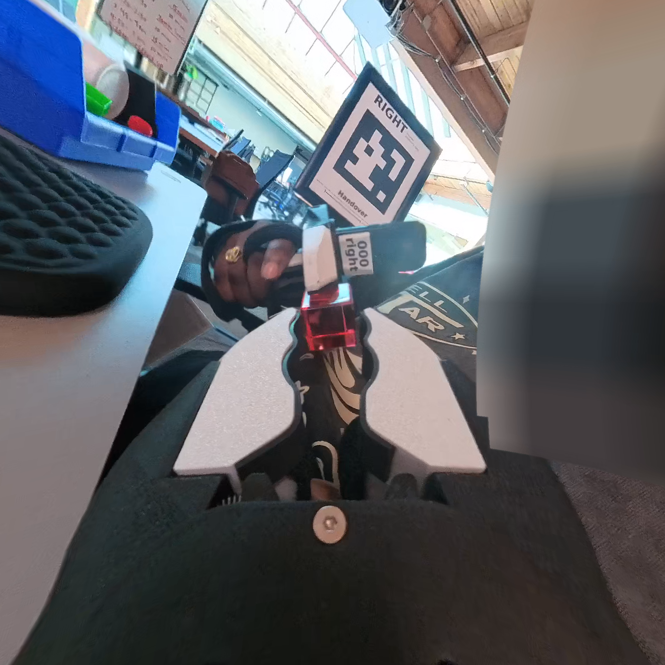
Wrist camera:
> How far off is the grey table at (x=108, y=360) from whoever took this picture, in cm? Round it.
Approximately 13 centimeters
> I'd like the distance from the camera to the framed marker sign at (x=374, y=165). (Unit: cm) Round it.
Approximately 61 centimeters
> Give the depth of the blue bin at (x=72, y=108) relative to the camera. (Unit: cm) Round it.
Approximately 25 centimeters
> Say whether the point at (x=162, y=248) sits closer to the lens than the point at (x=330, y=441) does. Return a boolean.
False
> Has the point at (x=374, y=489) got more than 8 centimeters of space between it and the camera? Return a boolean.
True
